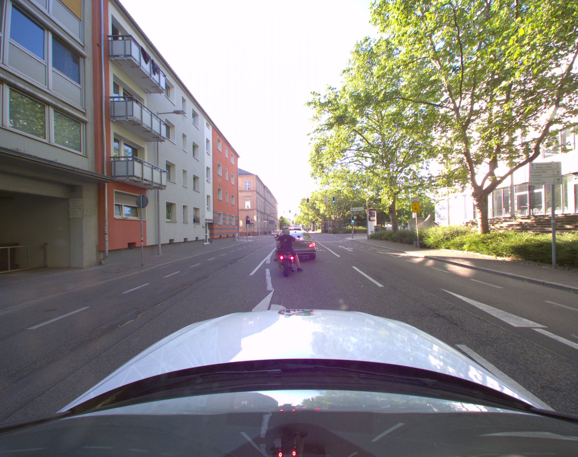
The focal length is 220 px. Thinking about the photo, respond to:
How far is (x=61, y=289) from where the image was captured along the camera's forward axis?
20.1 ft

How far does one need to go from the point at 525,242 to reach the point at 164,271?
14.5 m

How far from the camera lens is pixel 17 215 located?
29.8 feet

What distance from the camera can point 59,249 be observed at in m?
9.06

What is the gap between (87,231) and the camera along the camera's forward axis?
8986 millimetres

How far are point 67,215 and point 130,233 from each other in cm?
249

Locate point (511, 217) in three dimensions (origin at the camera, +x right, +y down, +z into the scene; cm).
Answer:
(1784, -77, 1765)

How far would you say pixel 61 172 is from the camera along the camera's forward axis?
7422mm

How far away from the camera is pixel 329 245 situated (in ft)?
63.1

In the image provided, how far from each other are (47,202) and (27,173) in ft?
8.94

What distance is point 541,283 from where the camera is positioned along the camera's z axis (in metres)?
5.95

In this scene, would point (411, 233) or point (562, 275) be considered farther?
point (411, 233)

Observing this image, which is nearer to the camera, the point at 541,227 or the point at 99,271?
the point at 99,271

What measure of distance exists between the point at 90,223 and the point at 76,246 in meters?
1.03

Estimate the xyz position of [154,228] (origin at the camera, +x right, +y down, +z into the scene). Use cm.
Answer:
(-834, 7, 1306)

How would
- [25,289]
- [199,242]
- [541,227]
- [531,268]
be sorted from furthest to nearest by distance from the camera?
[199,242] → [541,227] → [531,268] → [25,289]

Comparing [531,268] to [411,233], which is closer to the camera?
[531,268]

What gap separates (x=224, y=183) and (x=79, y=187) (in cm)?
1729

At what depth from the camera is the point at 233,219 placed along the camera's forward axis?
29.9 metres

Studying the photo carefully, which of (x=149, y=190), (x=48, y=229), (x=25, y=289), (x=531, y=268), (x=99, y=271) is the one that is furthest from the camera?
(x=149, y=190)

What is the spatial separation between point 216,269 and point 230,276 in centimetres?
165

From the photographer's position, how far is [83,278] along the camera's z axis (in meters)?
7.25

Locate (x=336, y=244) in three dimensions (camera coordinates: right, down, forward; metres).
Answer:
(4.07, 1.60, 20.13)
